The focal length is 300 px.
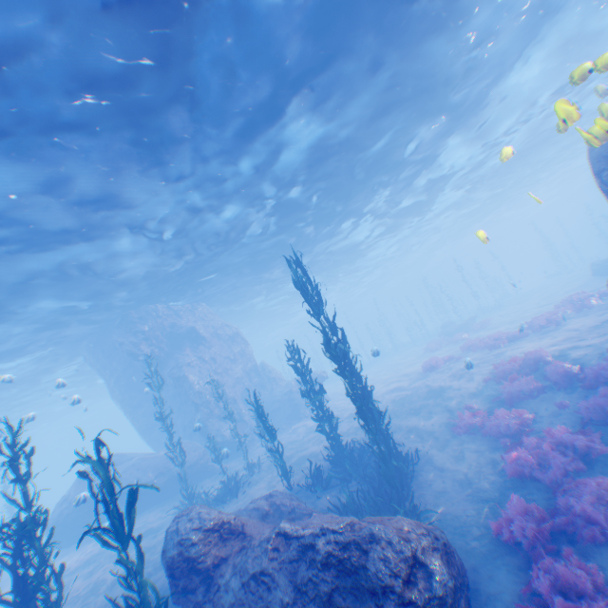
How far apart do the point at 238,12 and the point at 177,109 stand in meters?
3.22

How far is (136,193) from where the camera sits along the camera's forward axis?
39.8 ft

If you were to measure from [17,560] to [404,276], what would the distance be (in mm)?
74429

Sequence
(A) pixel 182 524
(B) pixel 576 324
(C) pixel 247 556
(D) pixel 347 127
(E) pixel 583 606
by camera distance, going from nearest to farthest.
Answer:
(E) pixel 583 606
(C) pixel 247 556
(A) pixel 182 524
(D) pixel 347 127
(B) pixel 576 324

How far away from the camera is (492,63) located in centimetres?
1409

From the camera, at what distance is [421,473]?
10672mm

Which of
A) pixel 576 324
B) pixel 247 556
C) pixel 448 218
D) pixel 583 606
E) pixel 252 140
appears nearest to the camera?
pixel 583 606

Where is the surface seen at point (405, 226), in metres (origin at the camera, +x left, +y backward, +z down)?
(-11.02, -33.12, -8.44)

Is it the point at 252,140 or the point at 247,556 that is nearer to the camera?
the point at 247,556

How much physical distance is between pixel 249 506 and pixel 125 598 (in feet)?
10.6

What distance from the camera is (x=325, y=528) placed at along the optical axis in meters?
5.77

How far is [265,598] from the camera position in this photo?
5.54 meters

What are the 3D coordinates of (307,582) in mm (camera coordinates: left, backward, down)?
(-58, -5328, 4887)

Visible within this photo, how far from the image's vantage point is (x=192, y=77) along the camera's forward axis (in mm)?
8898

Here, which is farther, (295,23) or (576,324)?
(576,324)

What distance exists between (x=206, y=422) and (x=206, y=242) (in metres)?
12.0

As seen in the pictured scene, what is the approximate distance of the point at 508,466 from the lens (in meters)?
8.34

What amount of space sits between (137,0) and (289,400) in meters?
23.6

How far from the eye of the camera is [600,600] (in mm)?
5008

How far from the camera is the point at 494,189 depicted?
114 feet

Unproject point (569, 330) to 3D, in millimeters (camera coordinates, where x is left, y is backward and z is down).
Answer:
(-12945, -14820, 1274)

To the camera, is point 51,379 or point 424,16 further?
point 51,379

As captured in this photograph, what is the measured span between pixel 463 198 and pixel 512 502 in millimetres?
32308
